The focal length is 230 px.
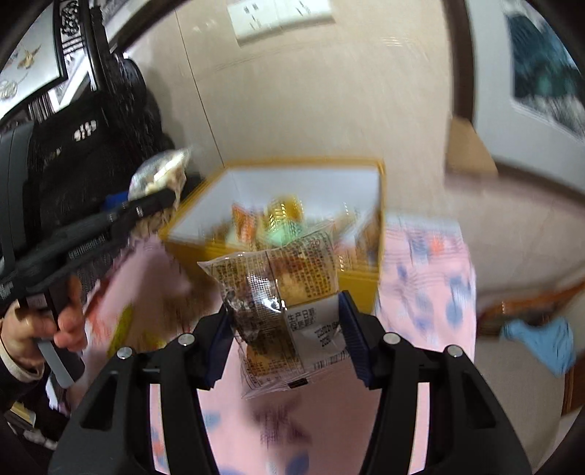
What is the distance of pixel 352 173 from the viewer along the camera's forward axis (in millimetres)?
366

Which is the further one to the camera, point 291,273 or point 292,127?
point 292,127

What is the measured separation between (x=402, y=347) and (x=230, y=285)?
0.08 meters

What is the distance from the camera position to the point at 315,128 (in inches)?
14.27

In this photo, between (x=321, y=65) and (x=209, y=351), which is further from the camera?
(x=321, y=65)

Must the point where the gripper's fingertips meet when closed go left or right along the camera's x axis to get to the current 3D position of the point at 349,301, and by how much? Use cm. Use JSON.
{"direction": "right", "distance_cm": 2.7}

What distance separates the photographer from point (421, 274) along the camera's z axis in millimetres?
299

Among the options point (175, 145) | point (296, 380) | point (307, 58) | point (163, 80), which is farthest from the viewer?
point (175, 145)

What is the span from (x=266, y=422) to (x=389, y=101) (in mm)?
475

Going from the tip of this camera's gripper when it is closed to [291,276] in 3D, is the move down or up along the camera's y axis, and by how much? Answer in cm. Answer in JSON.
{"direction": "up", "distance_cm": 1.9}

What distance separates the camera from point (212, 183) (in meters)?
0.43

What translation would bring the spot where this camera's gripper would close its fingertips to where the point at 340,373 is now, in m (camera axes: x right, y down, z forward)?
(0.059, 0.126, 0.102)

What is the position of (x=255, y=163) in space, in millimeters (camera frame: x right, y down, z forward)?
(-70, -151, 429)

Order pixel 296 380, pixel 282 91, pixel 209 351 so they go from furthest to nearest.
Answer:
pixel 282 91
pixel 296 380
pixel 209 351

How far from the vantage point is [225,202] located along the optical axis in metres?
0.47

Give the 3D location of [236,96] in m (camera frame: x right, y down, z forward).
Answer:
(-0.103, -0.273, 0.361)

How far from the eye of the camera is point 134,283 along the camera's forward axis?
414mm

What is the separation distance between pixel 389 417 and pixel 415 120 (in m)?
0.38

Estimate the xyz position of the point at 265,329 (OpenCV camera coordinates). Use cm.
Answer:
(-1.2, 4.2, 9.9)

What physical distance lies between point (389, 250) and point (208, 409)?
1.198 feet

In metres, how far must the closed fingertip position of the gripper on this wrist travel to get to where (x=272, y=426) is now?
0.20

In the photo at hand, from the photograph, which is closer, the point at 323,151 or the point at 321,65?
the point at 321,65

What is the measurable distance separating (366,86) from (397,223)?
0.25 meters

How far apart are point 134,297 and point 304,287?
45.2cm

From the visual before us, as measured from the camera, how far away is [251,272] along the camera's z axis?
105 mm

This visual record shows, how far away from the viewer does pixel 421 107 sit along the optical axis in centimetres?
26.0

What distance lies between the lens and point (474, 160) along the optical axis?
234mm
